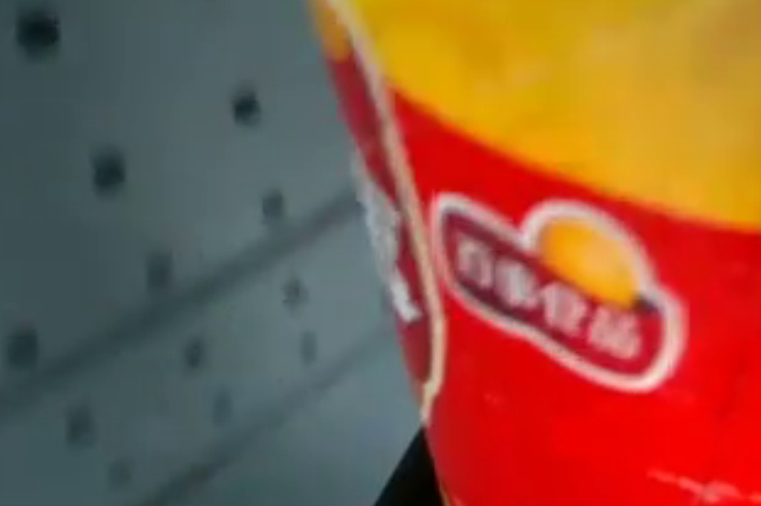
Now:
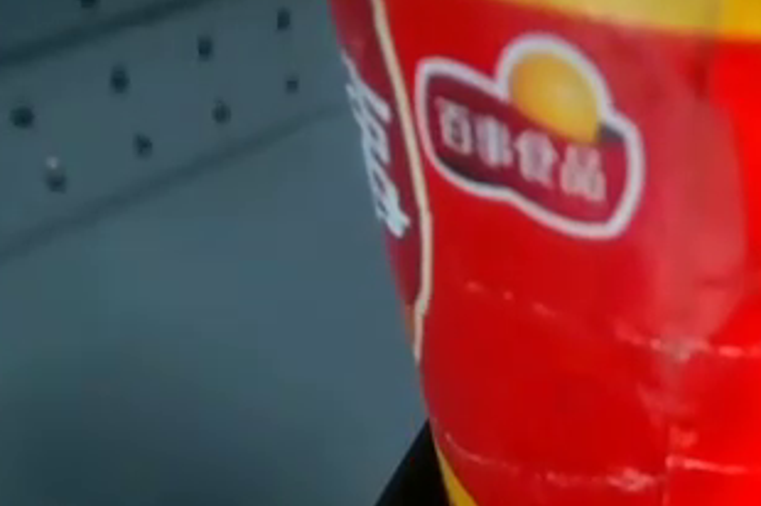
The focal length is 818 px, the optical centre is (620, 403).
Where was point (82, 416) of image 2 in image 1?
out of view
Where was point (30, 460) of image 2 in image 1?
out of view
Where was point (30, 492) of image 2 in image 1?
out of view
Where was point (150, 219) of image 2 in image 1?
out of view
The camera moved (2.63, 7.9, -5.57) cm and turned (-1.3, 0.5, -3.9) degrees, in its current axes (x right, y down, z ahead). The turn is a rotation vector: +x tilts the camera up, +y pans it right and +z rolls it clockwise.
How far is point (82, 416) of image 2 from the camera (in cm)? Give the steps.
In image 1: out of view, so can't triangulate
Estimated depth: about 19.1 cm
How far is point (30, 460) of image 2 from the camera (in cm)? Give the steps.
In image 1: out of view, so can't triangulate
Estimated depth: about 18.4 cm
